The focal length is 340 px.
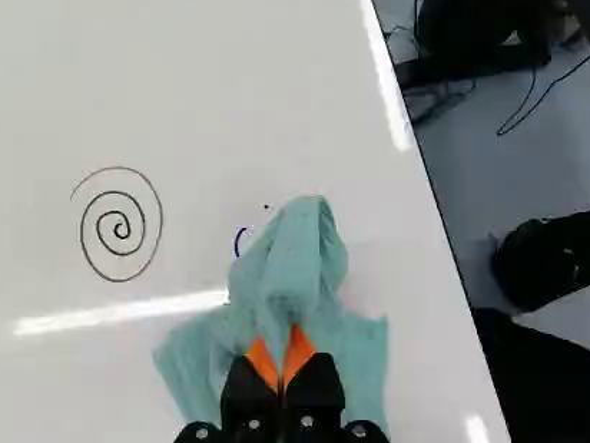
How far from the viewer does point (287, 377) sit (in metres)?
0.141

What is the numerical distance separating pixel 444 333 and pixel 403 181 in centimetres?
13.4

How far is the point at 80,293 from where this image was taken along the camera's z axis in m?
0.264

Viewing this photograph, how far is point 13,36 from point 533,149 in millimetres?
1410

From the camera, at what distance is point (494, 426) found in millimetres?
243

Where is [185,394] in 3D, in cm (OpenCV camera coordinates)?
(-8.1, 12.9, 23.3)

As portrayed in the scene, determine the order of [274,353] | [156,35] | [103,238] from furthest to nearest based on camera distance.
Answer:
1. [156,35]
2. [103,238]
3. [274,353]

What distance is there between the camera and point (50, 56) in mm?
347

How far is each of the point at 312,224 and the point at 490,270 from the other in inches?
42.29

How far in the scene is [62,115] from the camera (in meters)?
0.325

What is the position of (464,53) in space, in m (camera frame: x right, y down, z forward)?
(0.576, -0.557, 1.311)

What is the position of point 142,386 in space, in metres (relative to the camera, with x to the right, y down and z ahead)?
(-0.116, 0.125, 0.239)

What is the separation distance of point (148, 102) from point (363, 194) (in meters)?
0.213

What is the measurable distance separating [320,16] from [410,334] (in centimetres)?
31.5

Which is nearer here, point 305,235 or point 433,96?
point 305,235

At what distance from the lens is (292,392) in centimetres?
13.1

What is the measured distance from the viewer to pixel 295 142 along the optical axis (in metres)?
0.325

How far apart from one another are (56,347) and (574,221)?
1152 millimetres

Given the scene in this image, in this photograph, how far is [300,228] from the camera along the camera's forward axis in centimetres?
21.1

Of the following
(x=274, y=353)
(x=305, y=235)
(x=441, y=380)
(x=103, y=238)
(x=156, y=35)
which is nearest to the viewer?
(x=274, y=353)

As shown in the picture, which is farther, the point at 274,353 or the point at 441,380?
the point at 441,380

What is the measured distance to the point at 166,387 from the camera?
0.785ft

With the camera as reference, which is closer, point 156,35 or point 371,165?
point 371,165
